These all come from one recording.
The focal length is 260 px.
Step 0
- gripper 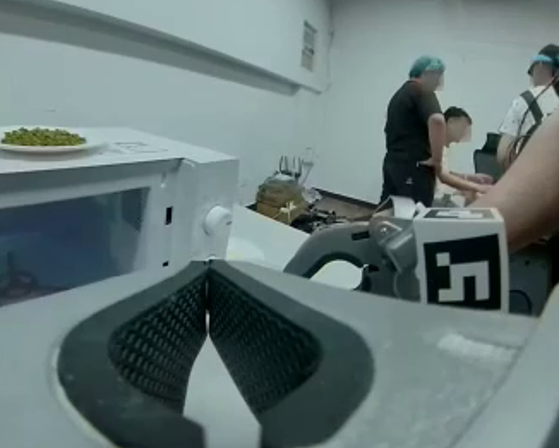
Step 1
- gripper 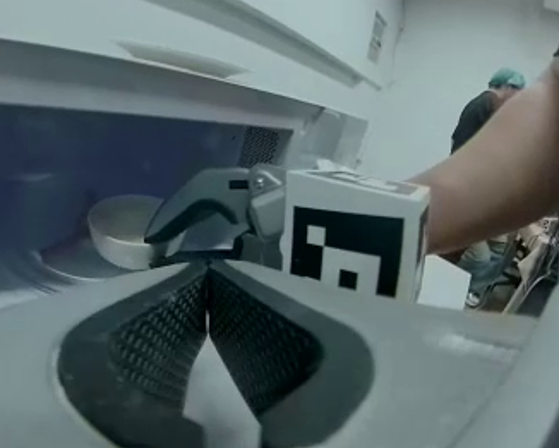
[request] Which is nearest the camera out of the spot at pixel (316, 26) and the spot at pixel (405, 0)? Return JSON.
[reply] {"answer": "spot at pixel (316, 26)"}
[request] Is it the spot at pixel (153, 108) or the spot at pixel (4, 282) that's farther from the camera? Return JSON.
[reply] {"answer": "spot at pixel (4, 282)"}
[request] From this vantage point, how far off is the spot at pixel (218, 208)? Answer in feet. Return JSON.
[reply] {"answer_ft": 0.6}
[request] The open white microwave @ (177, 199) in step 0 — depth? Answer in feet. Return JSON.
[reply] {"answer_ft": 1.0}
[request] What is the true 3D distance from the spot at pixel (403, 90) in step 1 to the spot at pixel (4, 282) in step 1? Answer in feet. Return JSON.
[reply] {"answer_ft": 13.0}
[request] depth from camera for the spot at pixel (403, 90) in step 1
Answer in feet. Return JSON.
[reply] {"answer_ft": 10.3}
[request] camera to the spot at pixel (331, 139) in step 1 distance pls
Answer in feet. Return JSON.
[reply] {"answer_ft": 0.9}
